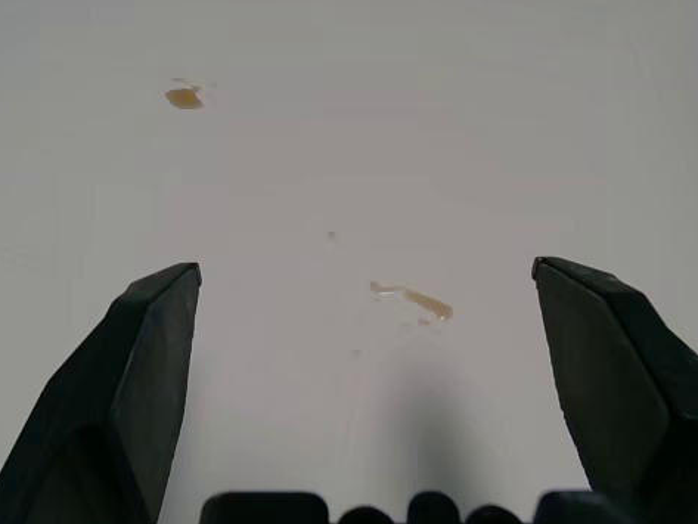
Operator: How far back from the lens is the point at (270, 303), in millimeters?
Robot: Approximately 222 mm.
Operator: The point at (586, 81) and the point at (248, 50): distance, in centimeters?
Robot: Approximately 19.5 cm.
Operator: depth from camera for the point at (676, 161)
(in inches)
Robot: Approximately 11.6 in.
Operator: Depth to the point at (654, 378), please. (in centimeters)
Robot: Approximately 8.8 cm.
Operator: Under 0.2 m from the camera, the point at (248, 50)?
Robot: No.
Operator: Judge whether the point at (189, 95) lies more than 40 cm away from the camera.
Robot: No.
